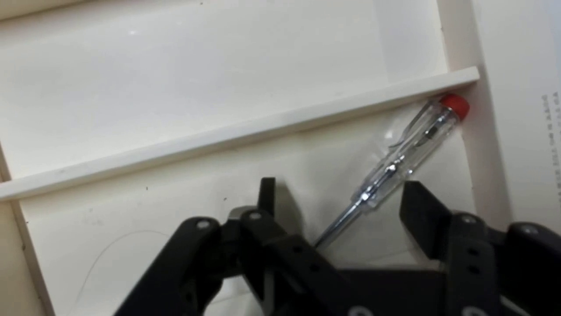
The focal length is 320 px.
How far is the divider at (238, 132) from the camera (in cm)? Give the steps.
True span ≈ 1.2 cm
Edges: (236, 124), (241, 145)
Span in the image = √((241 - 236)² + (145 - 124)²) = 22 px
Depth = focal length × true span / span in the image = 320 × 1.2 / 22 = 17.5 cm
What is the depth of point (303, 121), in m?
0.161
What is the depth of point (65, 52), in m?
0.165
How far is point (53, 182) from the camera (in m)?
0.156
